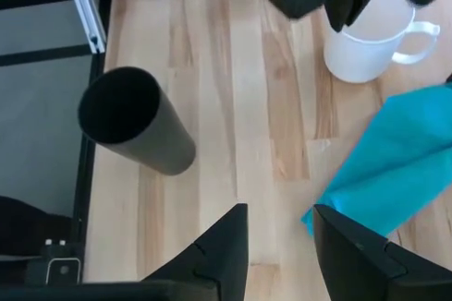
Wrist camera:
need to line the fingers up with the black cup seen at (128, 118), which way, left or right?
left

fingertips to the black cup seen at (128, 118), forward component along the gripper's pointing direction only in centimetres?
21.7

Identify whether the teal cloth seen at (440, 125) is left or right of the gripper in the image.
right

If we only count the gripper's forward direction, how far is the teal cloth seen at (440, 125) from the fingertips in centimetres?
24.0

